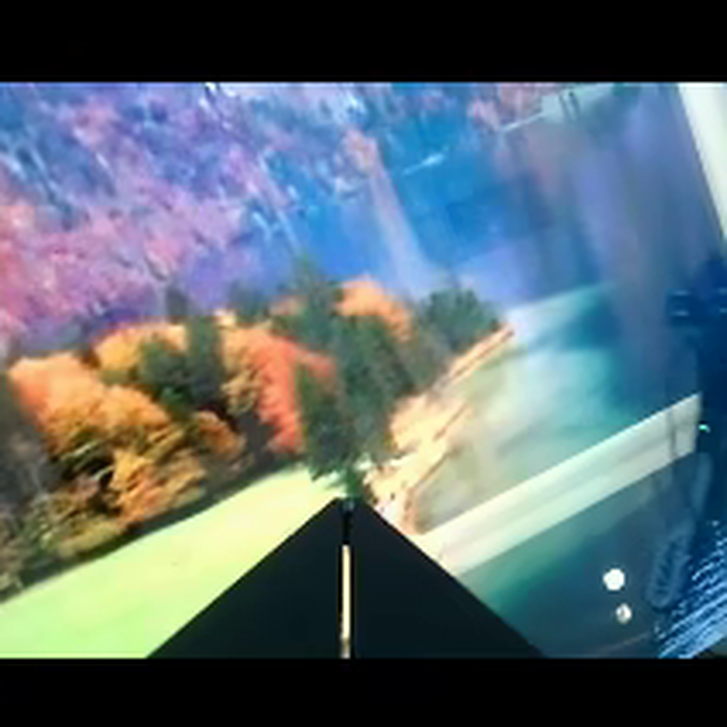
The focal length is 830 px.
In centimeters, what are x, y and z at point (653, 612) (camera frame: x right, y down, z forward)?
(15.6, 13.4, 44.5)

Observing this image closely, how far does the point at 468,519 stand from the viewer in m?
0.410

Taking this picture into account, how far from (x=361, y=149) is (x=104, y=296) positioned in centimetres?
13.6

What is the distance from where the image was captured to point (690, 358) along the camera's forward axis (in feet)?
1.474

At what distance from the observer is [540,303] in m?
0.420

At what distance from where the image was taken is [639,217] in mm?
436

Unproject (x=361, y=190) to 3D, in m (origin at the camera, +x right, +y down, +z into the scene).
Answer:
(-0.001, -0.081, 0.387)

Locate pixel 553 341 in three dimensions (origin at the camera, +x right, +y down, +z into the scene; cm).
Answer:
(9.7, -1.1, 42.3)

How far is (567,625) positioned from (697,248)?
212 mm

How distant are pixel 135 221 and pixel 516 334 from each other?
191mm

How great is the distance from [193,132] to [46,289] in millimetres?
93

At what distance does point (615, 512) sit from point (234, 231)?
24.5 centimetres

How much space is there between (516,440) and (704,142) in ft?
0.623

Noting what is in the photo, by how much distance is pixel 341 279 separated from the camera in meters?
0.386

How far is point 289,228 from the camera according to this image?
0.376m

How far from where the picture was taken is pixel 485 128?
408 mm

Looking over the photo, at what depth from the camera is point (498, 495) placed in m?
0.416

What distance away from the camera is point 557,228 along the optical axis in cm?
42.1
